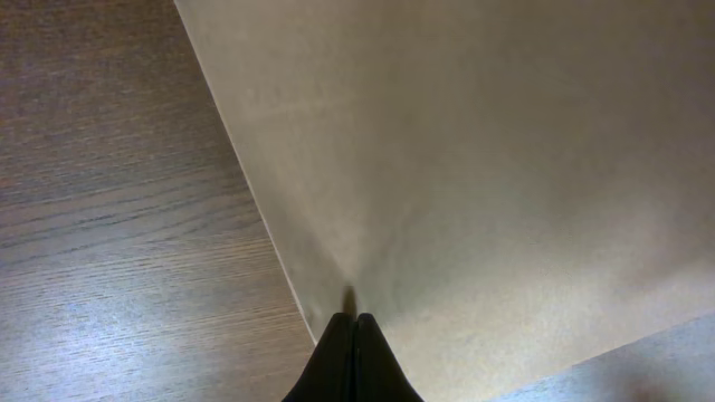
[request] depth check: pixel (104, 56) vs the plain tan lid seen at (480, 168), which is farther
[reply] The plain tan lid seen at (480, 168).
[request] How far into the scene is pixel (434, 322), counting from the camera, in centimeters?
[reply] 24.8 cm.
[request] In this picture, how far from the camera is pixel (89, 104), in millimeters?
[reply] 172 mm.
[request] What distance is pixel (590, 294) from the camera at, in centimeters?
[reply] 25.4 cm.
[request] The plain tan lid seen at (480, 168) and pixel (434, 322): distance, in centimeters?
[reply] 11.0 cm.
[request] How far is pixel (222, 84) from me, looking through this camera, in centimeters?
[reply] 17.7 cm.
